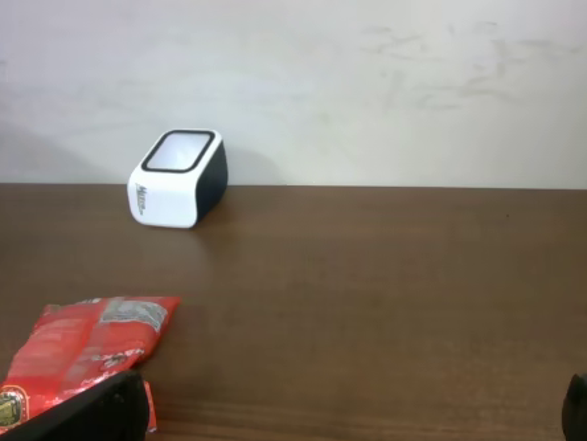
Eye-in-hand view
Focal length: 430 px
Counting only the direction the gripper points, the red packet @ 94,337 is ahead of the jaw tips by 169 millimeters.
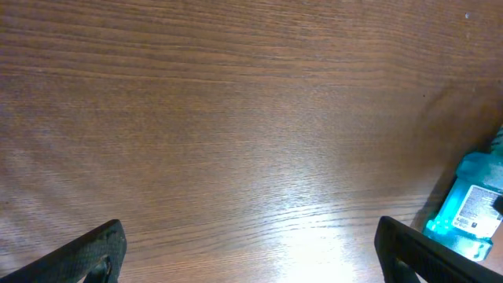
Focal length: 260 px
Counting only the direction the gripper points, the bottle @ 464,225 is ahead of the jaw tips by 169 millimeters.
